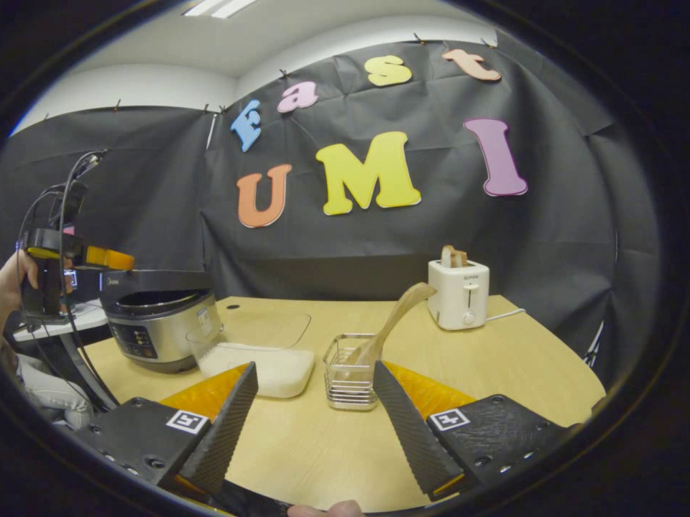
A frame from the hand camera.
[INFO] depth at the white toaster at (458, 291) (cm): 50
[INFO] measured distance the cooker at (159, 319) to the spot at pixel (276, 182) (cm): 83
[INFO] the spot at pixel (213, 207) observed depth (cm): 112
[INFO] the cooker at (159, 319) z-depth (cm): 31
